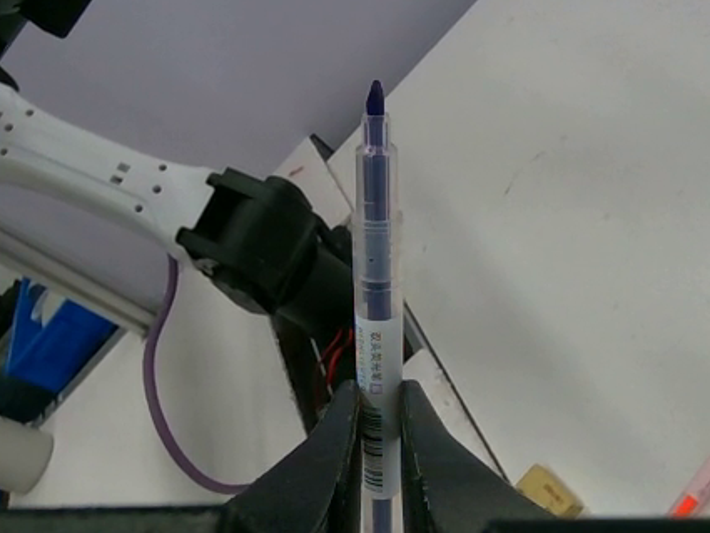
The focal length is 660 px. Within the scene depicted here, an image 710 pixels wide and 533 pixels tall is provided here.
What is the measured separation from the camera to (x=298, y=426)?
1.717 feet

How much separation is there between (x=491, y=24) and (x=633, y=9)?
0.536ft

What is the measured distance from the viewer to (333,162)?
723mm

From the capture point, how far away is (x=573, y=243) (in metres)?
0.425

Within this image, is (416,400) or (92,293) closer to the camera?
(416,400)

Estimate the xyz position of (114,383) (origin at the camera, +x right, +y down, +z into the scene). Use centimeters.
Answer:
(-29.6, 14.5, 81.6)

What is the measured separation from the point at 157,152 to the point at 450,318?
42.5 cm

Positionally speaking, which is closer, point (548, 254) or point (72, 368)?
point (548, 254)

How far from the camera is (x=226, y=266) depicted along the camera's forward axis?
1.469 ft

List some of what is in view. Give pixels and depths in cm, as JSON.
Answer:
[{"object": "slim blue pen", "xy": [375, 228], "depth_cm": 12.6}]

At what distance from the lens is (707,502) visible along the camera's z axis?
286mm

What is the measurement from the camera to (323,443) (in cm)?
10.3

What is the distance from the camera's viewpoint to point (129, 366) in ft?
2.644

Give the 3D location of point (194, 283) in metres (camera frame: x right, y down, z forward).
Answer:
(-0.191, 0.021, 0.797)

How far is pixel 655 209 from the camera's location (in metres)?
0.392

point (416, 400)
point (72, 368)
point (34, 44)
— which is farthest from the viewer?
point (72, 368)

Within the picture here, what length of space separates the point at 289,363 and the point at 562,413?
27.5 centimetres

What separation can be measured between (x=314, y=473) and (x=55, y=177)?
1.432 ft
